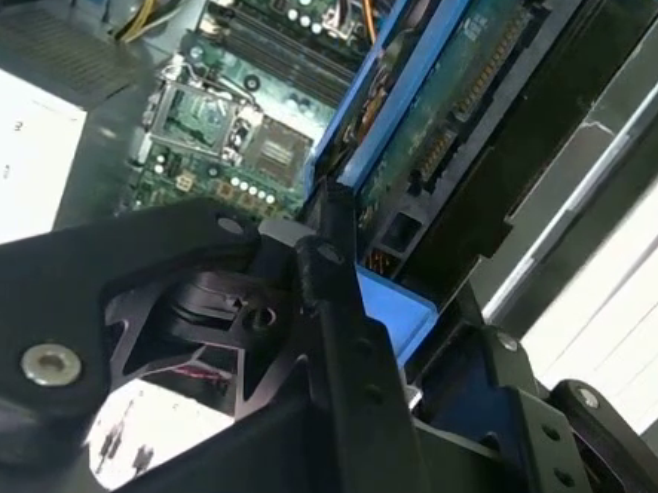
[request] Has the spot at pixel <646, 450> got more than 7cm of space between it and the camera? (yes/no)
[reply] Yes
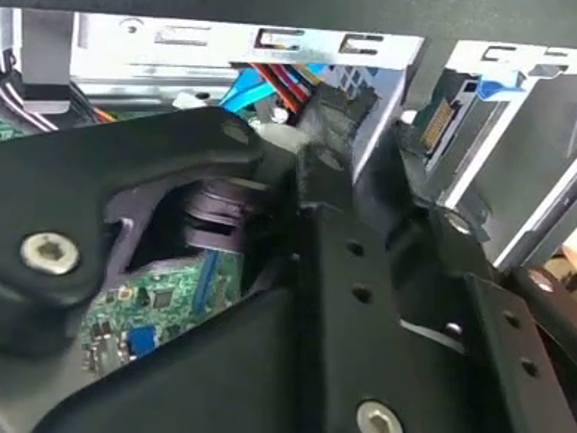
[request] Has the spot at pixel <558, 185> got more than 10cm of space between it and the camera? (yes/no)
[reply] Yes
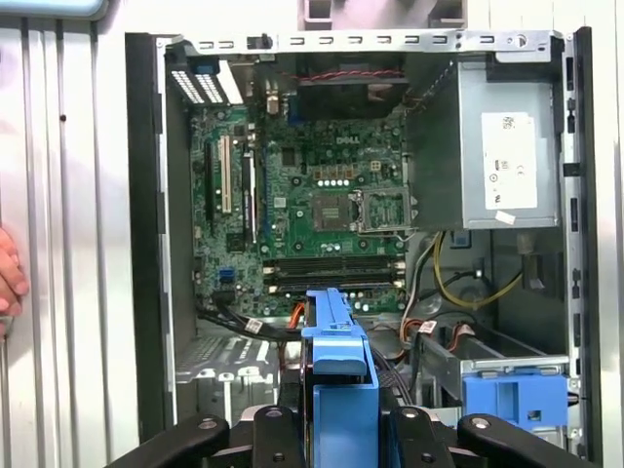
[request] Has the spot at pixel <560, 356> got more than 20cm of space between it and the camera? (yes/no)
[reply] Yes
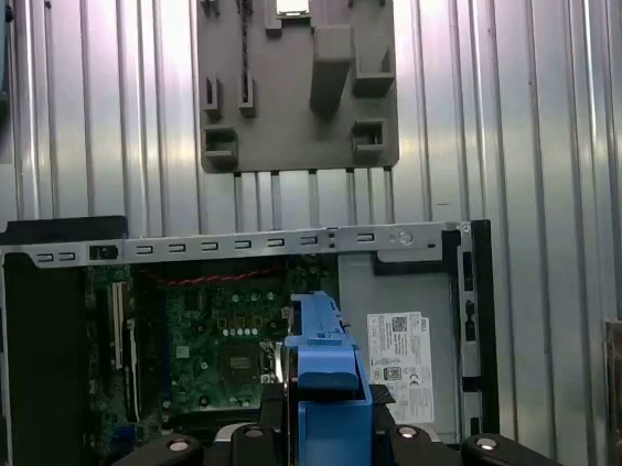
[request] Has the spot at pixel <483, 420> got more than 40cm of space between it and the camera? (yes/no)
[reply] No
